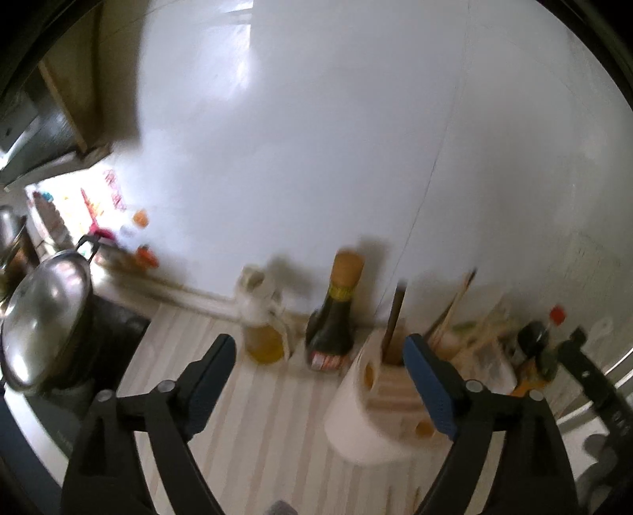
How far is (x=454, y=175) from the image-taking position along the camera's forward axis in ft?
0.677

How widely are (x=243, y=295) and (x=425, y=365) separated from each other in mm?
244

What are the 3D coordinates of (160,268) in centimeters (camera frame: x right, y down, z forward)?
(-31.4, -0.3, 41.2)

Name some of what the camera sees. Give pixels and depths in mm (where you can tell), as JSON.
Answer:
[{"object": "white utensil holder", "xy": [356, 427], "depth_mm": 196}, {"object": "steel lidded pot", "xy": [43, 317]}, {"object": "dark sauce bottle", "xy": [332, 317], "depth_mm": 301}, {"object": "oil bottle", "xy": [262, 317], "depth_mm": 301}, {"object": "dark handle", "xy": [395, 317], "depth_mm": 186}]

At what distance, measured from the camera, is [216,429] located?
299 millimetres

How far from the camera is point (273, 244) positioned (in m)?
0.317

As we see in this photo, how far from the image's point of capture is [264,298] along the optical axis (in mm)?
290

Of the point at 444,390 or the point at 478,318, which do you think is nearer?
the point at 444,390

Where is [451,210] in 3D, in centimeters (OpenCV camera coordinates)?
(14.9, -6.6, 23.5)

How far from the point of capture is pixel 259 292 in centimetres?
29.2

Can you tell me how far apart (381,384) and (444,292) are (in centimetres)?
19.4

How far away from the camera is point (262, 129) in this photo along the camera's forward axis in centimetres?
21.0

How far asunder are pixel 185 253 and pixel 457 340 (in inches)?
16.46

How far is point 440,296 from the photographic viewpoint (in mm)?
327

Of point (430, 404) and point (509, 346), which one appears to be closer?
point (430, 404)

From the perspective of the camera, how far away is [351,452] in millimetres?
252

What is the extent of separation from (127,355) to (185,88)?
470mm
